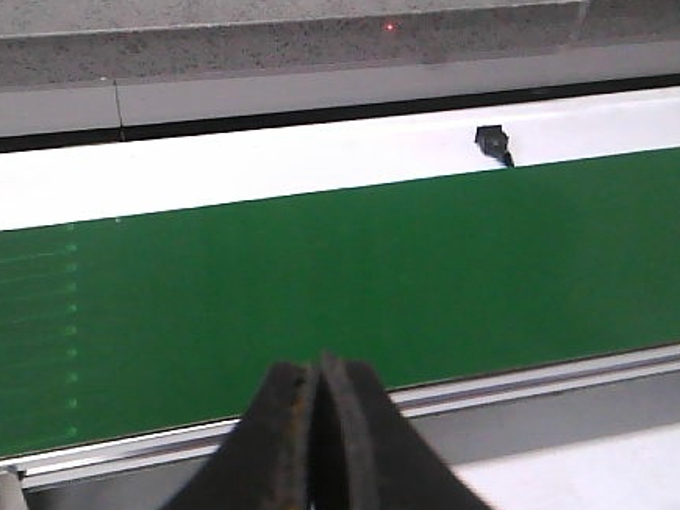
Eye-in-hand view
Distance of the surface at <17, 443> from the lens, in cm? 32.0 cm
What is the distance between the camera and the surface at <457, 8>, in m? 0.586 m
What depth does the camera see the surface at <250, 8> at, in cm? 57.2 cm
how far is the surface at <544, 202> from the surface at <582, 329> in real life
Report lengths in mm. 99 mm
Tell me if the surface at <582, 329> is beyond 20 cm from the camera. yes
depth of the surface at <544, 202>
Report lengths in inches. 17.9 in
